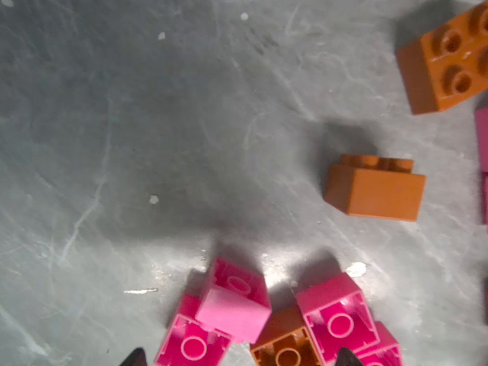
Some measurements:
If the image were flipped vertically, which would be further left, the pink brick at (193, 349) or the brown brick at (287, 359)?
the pink brick
Suppose the brown brick at (287, 359) is to be moved into the pink brick at (193, 349)'s column of the photo. Is the needed shift toward the left?
yes
